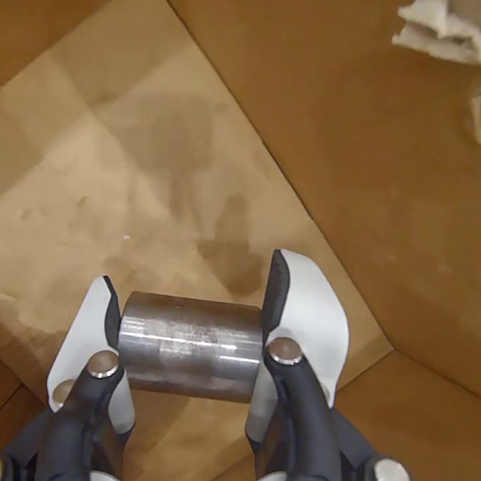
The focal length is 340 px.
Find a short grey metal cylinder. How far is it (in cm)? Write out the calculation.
Location: (177, 346)
Edges: (183, 394), (196, 299)
Size in the image = √((196 - 183)² + (394 - 299)²) = 96 px
Physical size ≈ 3.1 cm
Distance from the camera = focal length · physical size / size in the image = 340 · 3.1 / 96 = 11.0 cm
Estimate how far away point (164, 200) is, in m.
0.209
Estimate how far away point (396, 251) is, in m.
0.154
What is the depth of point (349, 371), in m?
0.242
